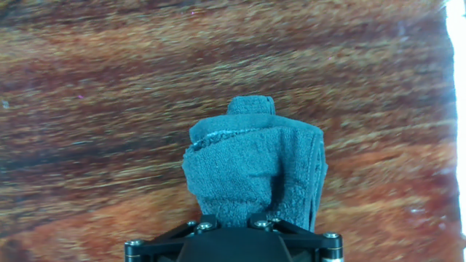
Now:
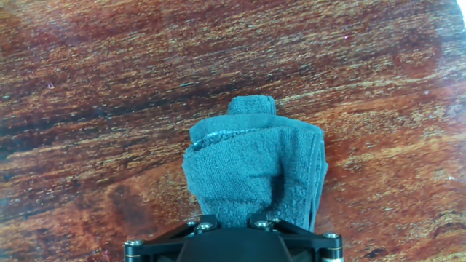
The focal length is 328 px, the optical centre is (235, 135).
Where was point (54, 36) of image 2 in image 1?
out of view
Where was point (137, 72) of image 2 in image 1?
[31, 128]
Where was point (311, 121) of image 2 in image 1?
hidden
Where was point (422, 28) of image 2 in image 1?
[321, 98]
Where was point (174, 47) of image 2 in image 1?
[69, 105]
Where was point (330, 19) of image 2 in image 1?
[228, 85]
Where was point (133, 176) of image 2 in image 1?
[22, 231]
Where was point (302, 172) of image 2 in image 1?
moved
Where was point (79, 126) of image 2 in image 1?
out of view
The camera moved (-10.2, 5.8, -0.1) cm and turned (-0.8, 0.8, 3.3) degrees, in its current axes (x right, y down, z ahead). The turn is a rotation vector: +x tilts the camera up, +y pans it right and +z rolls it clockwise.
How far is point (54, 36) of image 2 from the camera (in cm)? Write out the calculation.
In image 1: out of view, so can't triangulate
Estimated depth ≈ 29.7 cm
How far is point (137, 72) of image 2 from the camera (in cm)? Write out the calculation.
In image 1: (31, 128)
Lens distortion: small
With the camera's turn undone = (31, 128) rotated by (0.8, -0.8, -3.3) degrees = (24, 135)
Shift in x = 24 − 137 = -113 px
Pixels from centre = 24 − 235 = -211 px
Depth = (focal length × move right − pixels from centre × move ahead) / shift = (328 × (-10.2) − (-211) × (-0.1)) / (-113) = (-3345.6 − 21.1) / (-113) = -3366.7 / (-113) = 29.8 cm
